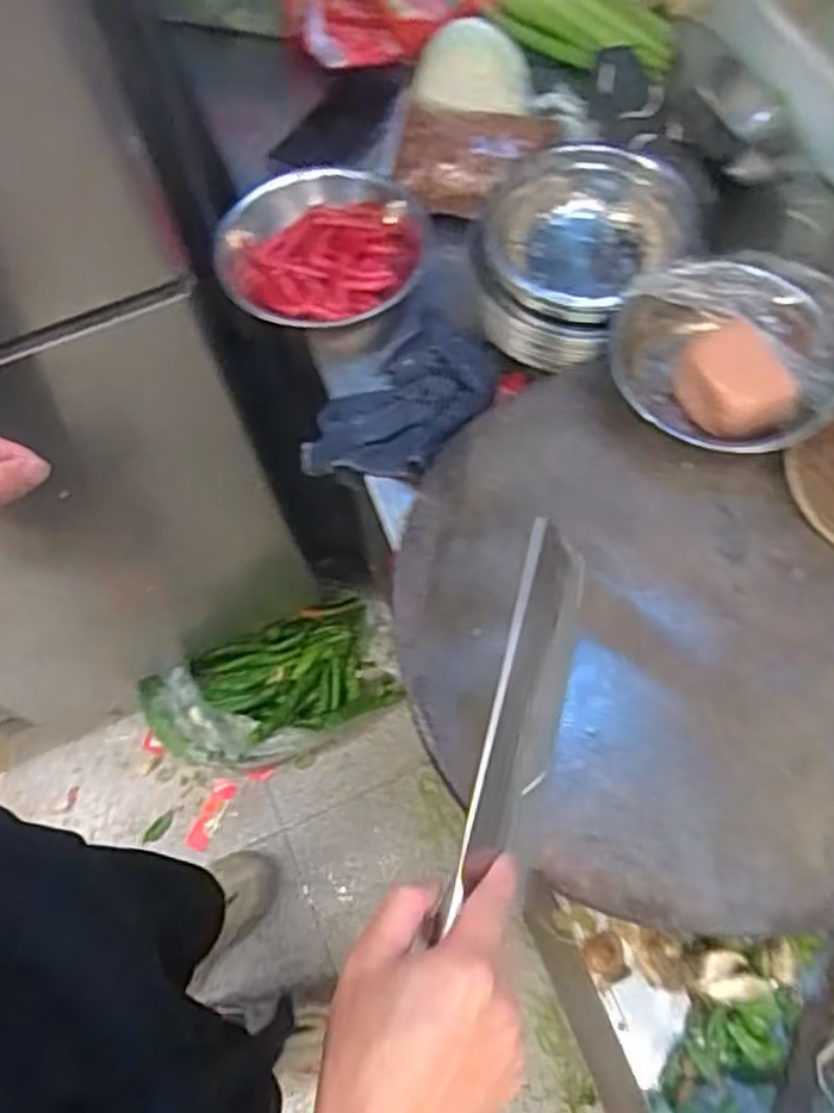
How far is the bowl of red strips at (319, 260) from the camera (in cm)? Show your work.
Endpoints: (215, 246), (424, 246)
True size: about 19.4 cm
Size in pixels = 424 - 215 = 209 px
Focal length: about 820 px
Distance = focal length * true size / size in pixels = 820 * 19.4 / 209 = 76.1 cm
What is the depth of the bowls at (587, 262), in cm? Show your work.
Endpoints: (471, 242), (699, 242)
True size: about 18.8 cm
Size in pixels = 699 - 471 = 228 px
Distance = focal length * true size / size in pixels = 820 * 18.8 / 228 = 67.6 cm
